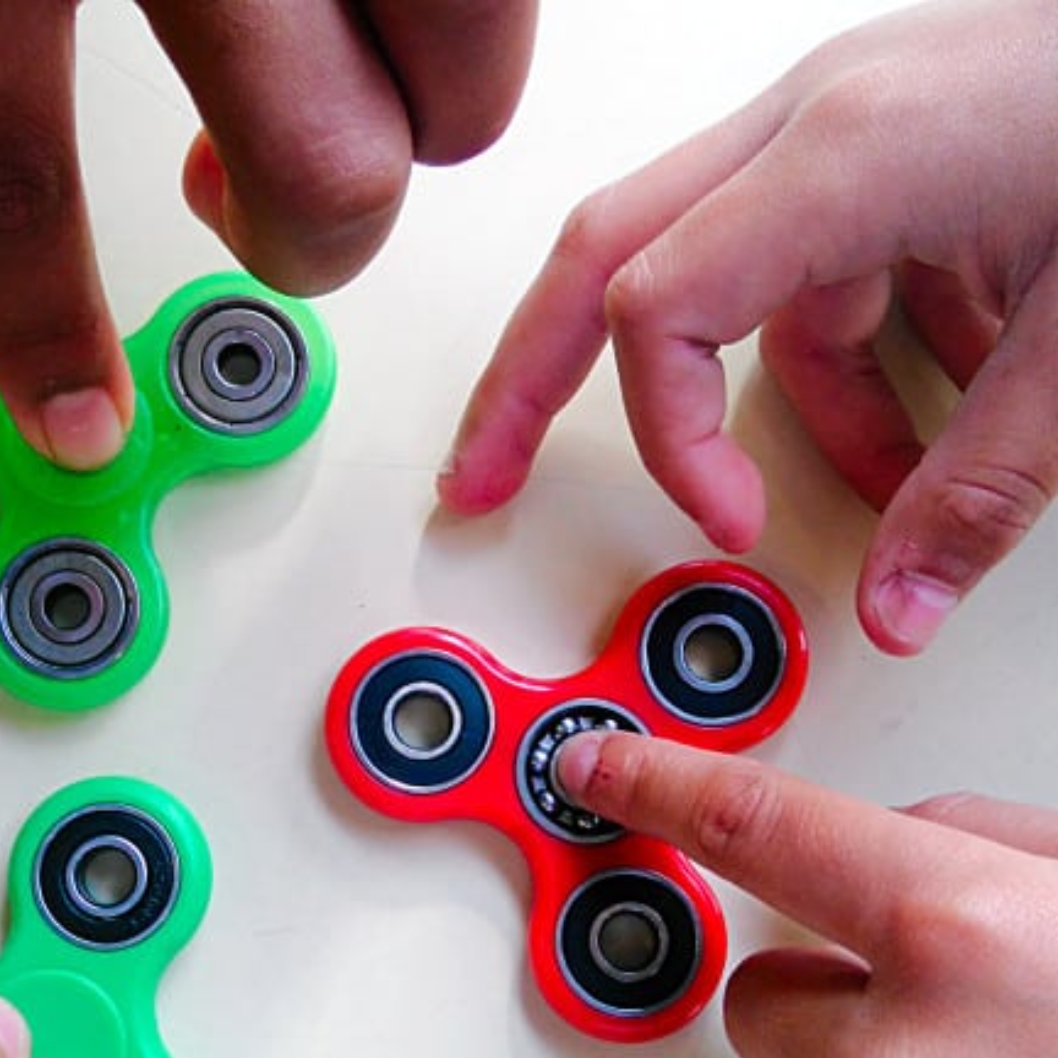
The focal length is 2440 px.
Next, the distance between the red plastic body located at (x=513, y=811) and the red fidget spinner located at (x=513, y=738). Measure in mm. 11 millimeters
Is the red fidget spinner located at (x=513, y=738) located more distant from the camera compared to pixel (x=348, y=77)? yes
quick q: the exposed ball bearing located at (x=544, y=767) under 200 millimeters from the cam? no
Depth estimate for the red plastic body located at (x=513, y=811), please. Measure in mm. 373 millimeters
